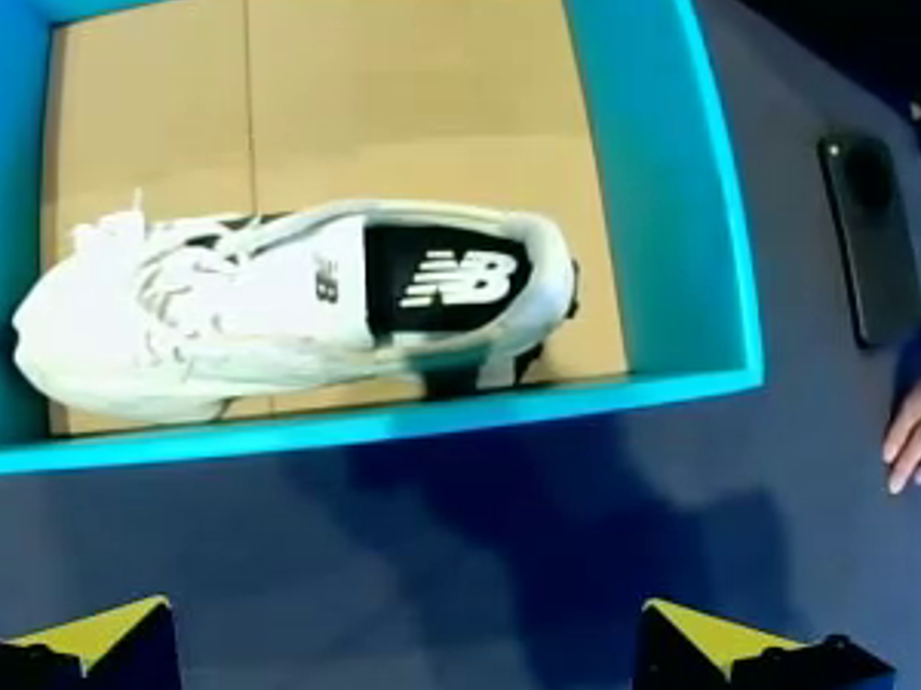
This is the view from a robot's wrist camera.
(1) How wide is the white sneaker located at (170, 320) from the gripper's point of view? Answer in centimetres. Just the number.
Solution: 7.8
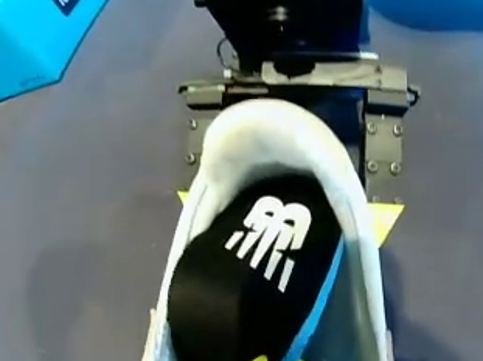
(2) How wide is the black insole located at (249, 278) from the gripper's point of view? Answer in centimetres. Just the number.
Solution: 5.1
